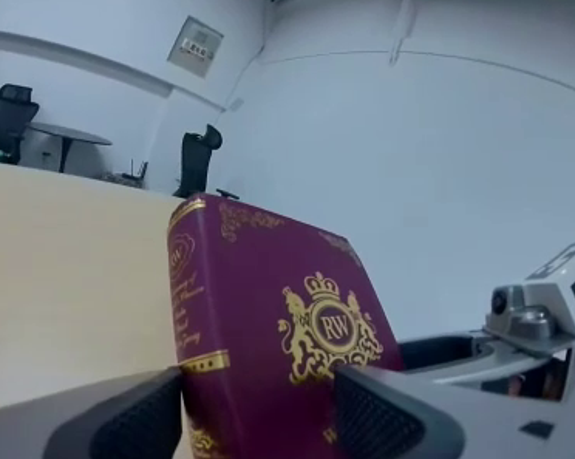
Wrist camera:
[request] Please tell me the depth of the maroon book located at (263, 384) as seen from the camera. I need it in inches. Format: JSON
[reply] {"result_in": 3.5}
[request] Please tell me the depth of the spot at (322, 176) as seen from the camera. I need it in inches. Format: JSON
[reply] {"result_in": 65.3}
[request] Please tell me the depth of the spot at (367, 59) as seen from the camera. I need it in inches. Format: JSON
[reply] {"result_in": 60.1}
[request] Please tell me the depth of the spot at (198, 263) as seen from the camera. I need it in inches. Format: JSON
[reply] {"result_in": 4.2}
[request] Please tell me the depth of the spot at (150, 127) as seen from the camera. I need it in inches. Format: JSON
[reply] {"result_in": 85.5}
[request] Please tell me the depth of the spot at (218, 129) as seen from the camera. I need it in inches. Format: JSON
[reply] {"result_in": 103.3}
